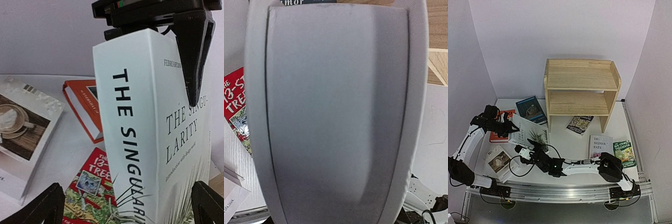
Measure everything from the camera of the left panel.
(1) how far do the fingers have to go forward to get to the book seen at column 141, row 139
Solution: 9 mm
